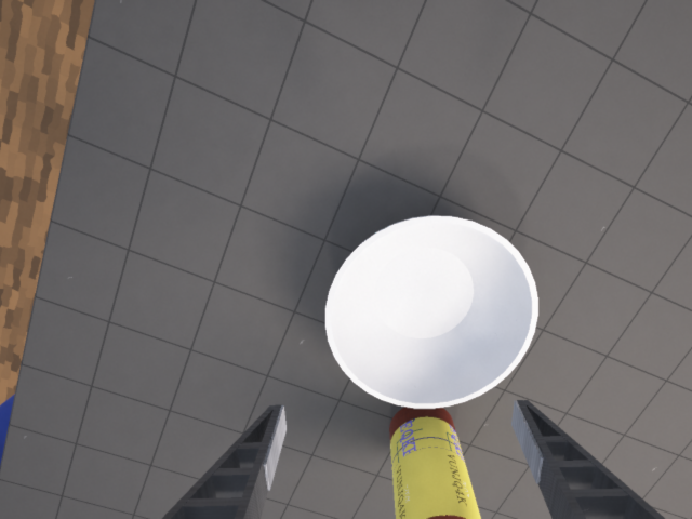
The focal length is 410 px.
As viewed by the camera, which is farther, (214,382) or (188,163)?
(214,382)

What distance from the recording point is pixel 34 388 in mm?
285

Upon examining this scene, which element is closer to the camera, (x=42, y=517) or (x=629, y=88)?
(x=629, y=88)

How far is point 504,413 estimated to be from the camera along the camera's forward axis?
0.278 m

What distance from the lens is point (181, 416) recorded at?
28.8cm

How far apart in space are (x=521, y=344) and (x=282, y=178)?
0.526 feet

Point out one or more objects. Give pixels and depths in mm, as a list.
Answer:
- bowl (431, 311): 250 mm

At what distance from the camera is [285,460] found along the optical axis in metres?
0.298

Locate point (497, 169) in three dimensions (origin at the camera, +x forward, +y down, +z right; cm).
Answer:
(22.4, -5.1, 8.5)

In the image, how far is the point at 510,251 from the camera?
20.1cm

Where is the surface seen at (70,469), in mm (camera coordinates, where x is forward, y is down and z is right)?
(307, 146, -190)

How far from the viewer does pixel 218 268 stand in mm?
252

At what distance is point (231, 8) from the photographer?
206 millimetres

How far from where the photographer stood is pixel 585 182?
0.224m

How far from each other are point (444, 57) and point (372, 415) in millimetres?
226

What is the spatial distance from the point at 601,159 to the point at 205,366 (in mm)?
269

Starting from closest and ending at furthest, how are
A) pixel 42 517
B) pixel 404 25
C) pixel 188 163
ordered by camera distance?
pixel 404 25
pixel 188 163
pixel 42 517

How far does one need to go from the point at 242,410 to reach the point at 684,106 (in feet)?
1.055
